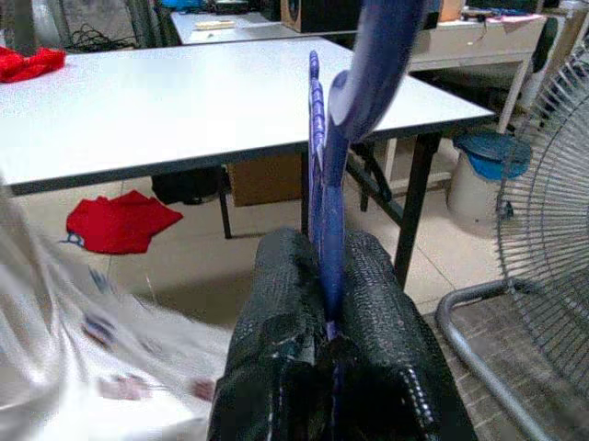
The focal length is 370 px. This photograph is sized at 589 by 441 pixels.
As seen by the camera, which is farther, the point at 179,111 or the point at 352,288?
the point at 179,111

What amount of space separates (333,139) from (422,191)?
0.623m

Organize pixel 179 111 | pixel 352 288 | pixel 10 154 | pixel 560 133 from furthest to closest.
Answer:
pixel 179 111 → pixel 10 154 → pixel 560 133 → pixel 352 288

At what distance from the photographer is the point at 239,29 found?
108.5cm

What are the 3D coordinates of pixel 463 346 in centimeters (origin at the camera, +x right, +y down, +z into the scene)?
(23.6, 17.8, 51.5)

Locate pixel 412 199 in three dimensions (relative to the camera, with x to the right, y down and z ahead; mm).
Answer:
(212, -34, 659)

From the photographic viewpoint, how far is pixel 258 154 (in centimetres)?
47.2

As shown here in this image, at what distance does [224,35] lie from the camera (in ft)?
3.346

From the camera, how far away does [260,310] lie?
2.47 inches

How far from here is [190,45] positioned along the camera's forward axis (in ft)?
3.123

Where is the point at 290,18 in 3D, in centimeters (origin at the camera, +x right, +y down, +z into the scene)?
(-1.0, -59.2, 109.0)

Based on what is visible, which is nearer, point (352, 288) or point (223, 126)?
point (352, 288)

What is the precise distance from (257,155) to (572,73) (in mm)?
334

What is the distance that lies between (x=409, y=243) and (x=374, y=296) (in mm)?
680

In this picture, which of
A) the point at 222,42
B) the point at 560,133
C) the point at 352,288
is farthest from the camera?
the point at 222,42

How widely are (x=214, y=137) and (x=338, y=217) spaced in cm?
44.7

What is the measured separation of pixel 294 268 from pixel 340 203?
1.6 cm

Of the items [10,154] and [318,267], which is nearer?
[318,267]

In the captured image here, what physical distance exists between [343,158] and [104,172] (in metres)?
0.425

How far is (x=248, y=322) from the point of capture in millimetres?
63

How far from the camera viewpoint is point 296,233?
8.3cm

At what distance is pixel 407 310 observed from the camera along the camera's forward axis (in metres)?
0.065

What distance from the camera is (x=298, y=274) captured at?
0.229 ft
